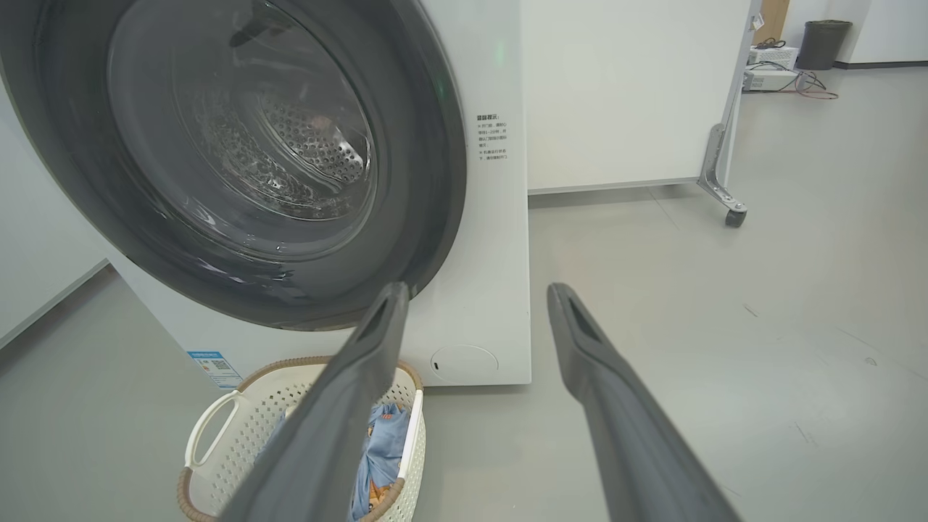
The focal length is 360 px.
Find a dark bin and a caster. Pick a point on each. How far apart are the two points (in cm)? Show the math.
Dark bin: at (826, 31), depth ≈ 196.4 cm
Caster: at (736, 216), depth ≈ 87.6 cm
Difference across the image ≈ 200.0 cm
Depth difference = 196.4 − 87.6 = 108.8 cm
Distance = √(difference across the image² + depth difference²) = √(200.0² + 108.8²) = 227.7 cm
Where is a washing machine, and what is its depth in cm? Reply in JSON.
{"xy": [278, 140], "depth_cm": 39.7}
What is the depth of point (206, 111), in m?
0.376
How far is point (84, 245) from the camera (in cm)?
89.6
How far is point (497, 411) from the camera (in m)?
0.564
